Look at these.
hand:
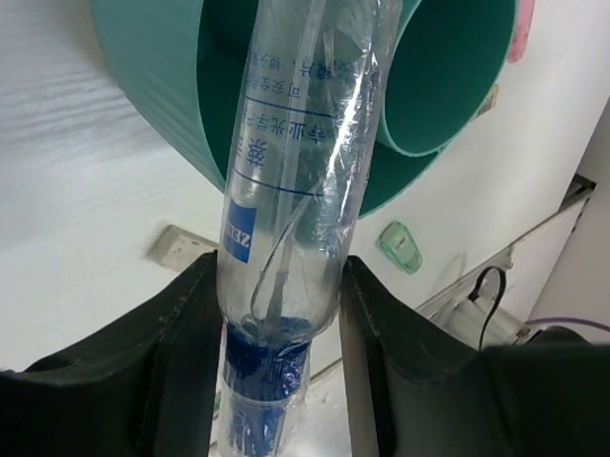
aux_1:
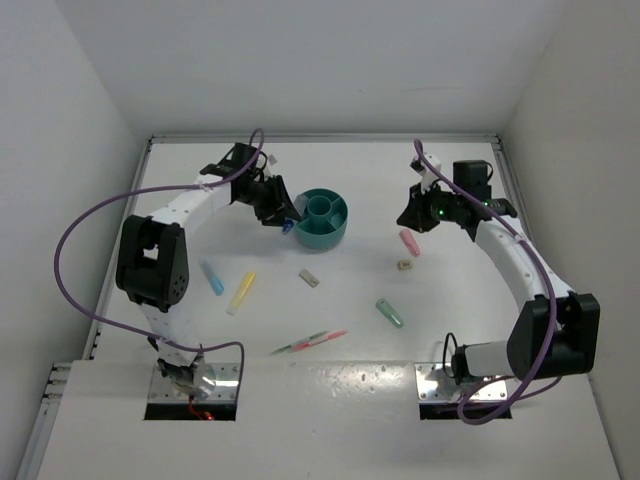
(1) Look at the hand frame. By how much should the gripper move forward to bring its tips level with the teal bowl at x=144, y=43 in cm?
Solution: 4.1 centimeters
